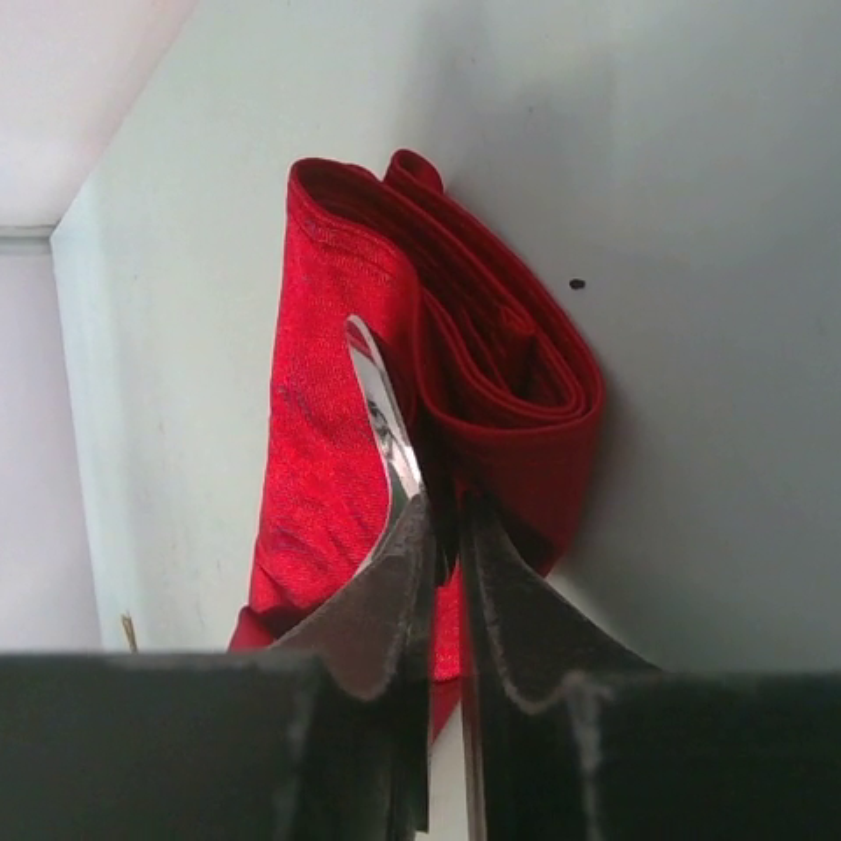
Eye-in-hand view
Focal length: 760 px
If I wanted my jaws lined up with the red napkin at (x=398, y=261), how far would I slide sideways? No need to be exact.
1 centimeter to the left
